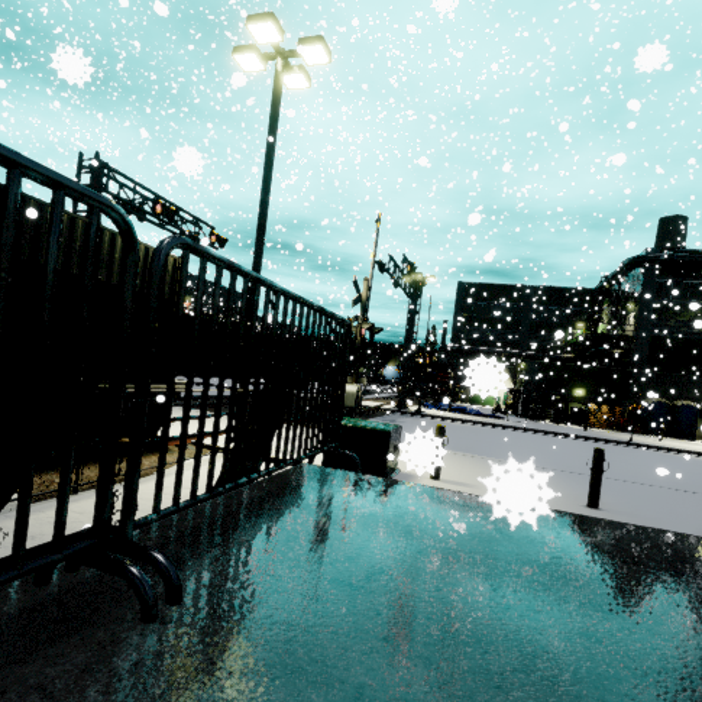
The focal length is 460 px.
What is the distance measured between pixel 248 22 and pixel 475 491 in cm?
1145

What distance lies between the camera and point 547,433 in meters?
27.8

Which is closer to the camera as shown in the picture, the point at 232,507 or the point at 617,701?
the point at 617,701

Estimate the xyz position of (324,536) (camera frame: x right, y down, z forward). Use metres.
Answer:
(-0.11, 0.73, 1.78)

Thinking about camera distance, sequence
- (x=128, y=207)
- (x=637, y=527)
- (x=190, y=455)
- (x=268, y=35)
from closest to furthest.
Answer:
(x=637, y=527), (x=190, y=455), (x=268, y=35), (x=128, y=207)

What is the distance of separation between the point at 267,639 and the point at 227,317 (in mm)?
1005

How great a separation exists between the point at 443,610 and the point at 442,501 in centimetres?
125

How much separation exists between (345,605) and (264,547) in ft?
1.44

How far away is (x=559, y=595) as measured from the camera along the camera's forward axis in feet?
4.98

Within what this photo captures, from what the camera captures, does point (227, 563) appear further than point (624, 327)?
No

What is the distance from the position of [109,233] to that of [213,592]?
27.2 ft

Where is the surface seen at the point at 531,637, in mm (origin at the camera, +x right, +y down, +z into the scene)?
(483, 774, 1227)

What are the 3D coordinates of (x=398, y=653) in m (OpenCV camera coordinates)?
(0.11, 0.72, 1.07)

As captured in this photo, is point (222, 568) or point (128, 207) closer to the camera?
point (222, 568)

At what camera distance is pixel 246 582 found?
1320 millimetres

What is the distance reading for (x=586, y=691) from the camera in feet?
3.37

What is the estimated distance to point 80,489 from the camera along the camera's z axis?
6643mm

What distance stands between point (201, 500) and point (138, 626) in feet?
1.71

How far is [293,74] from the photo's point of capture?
40.9ft

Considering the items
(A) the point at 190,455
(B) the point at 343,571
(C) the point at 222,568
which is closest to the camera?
(C) the point at 222,568

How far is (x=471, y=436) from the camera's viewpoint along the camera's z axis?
72.5 feet

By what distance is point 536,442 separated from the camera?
23.0 meters

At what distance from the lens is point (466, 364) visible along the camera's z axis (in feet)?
191
